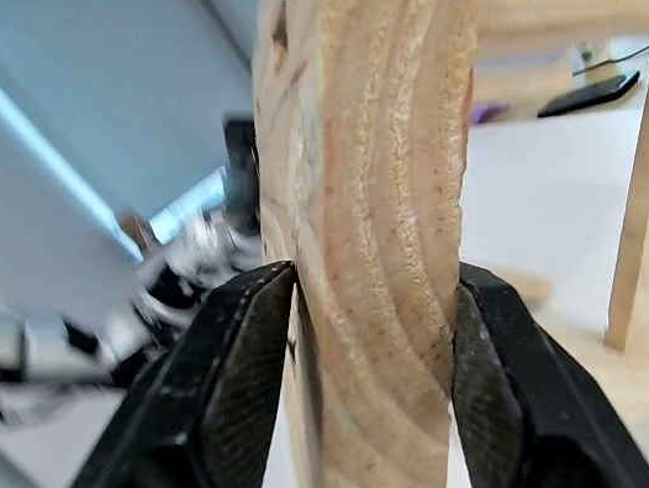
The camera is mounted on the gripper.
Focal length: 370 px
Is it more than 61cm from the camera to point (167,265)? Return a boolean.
False

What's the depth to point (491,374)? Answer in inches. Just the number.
2.3

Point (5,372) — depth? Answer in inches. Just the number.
13.5

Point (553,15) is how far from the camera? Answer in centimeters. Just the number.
9.5

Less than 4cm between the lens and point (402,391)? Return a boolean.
False

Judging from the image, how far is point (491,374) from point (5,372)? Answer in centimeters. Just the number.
42.5

